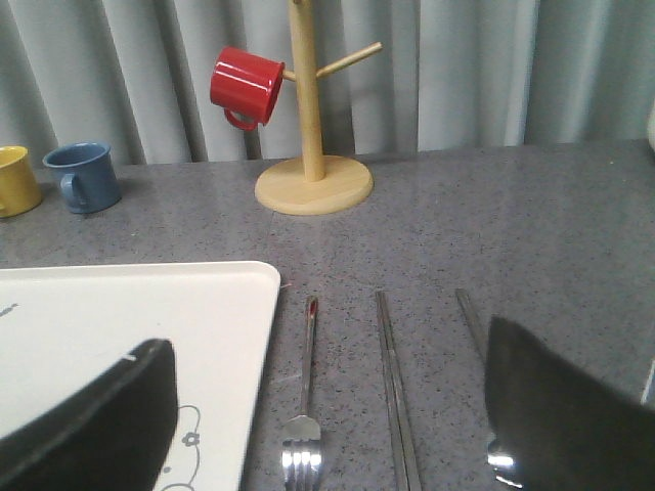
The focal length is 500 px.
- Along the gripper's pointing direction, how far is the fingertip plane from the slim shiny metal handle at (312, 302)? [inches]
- Around 11.8 in to go.
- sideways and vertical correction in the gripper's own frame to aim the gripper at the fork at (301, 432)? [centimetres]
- The alignment correction needed for the fork at (301, 432) in the gripper frame is 1.9 cm to the left and 16.6 cm down.
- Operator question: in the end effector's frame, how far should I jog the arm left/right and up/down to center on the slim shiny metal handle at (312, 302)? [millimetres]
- The gripper should go 16 mm to the left and 143 mm down.
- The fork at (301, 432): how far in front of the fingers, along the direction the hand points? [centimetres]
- 16.6 cm.
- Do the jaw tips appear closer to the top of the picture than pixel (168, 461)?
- Yes.
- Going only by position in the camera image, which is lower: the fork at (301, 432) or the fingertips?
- The fork at (301, 432) is lower in the camera image.
